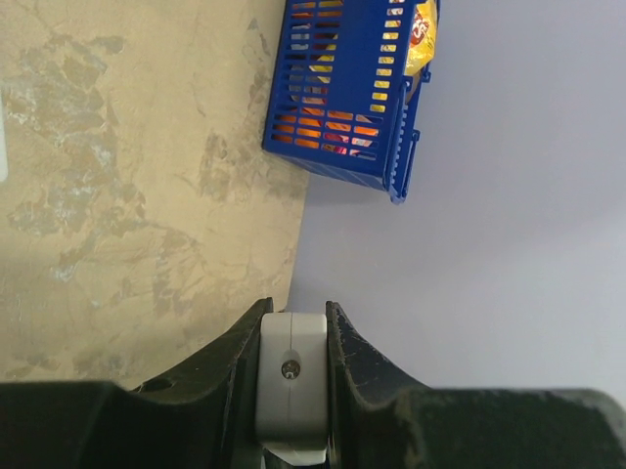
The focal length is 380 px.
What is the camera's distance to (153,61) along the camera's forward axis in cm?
35.0

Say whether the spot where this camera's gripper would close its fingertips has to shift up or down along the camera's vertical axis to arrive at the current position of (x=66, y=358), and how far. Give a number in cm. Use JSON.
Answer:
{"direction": "down", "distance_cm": 7.8}

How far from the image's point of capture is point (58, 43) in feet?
0.871

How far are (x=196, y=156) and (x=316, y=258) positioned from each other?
46.3 cm

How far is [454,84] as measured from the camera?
2.552 feet

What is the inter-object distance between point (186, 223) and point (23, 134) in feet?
0.662

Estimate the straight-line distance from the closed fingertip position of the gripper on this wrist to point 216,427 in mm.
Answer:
86

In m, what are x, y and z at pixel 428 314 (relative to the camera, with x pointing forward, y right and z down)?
(0.785, 0.226, 0.158)

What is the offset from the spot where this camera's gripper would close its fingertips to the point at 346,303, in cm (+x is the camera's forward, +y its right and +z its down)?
(68.8, 6.8, 12.0)

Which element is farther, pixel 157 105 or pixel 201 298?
pixel 201 298

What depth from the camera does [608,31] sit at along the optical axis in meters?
0.701

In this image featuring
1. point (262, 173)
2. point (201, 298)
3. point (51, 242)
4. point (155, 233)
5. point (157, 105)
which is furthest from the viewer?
point (262, 173)

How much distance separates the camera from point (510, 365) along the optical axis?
0.738 m

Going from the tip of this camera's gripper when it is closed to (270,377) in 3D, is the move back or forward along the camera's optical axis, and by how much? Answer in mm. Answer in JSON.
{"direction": "back", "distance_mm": 45}

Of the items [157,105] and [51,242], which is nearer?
[51,242]

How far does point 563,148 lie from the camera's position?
0.717 m

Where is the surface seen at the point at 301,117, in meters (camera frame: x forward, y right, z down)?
(0.559, -0.026, -0.176)

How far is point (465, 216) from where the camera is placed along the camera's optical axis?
2.517ft

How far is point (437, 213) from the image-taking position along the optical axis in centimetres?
78.3

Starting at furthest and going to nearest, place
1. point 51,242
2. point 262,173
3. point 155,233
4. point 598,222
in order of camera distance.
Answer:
point 598,222 → point 262,173 → point 155,233 → point 51,242

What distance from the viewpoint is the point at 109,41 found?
11.93 inches

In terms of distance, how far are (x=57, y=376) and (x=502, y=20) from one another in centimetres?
91.7

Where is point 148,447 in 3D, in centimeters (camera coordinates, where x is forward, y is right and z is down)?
(4.5, -2.0, 2.5)

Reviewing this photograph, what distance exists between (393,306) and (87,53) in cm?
68.0

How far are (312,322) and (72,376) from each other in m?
0.322

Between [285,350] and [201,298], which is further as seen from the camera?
[201,298]

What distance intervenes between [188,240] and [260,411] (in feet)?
1.266
